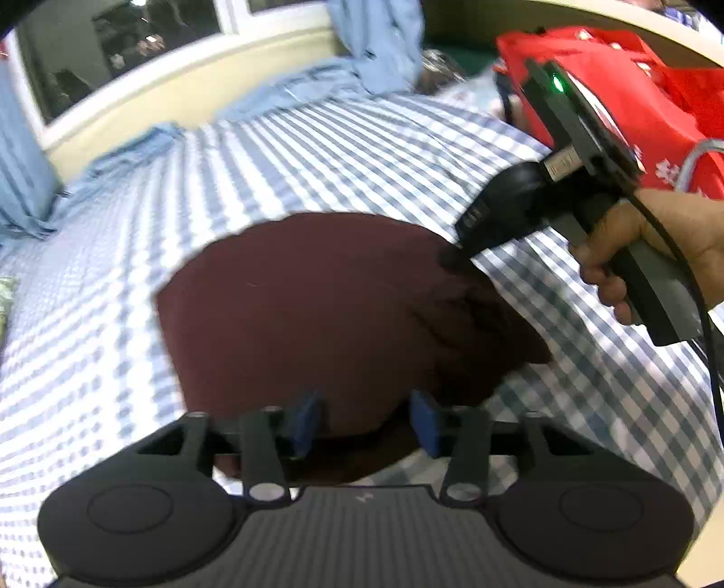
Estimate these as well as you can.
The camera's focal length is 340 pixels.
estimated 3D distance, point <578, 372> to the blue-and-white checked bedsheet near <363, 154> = 508 mm
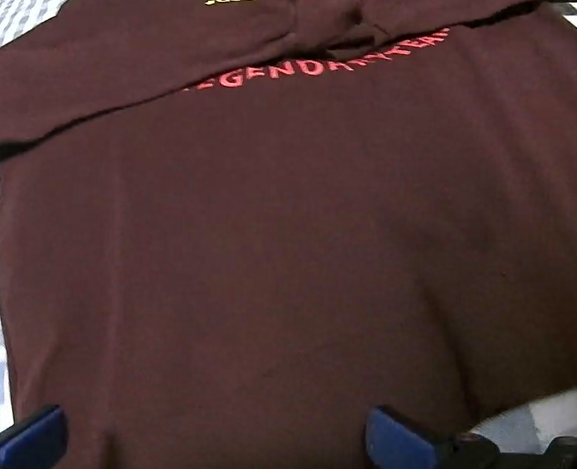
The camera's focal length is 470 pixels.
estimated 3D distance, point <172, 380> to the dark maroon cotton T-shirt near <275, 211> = 100 mm
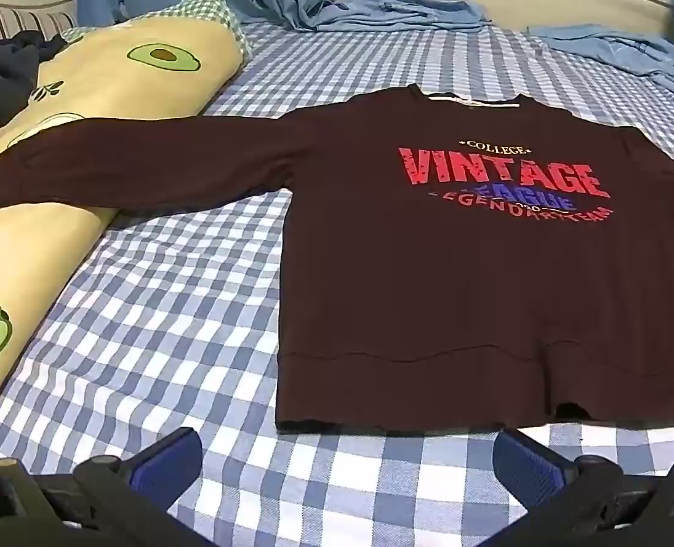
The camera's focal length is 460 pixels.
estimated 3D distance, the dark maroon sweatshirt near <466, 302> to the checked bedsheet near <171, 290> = 292 mm
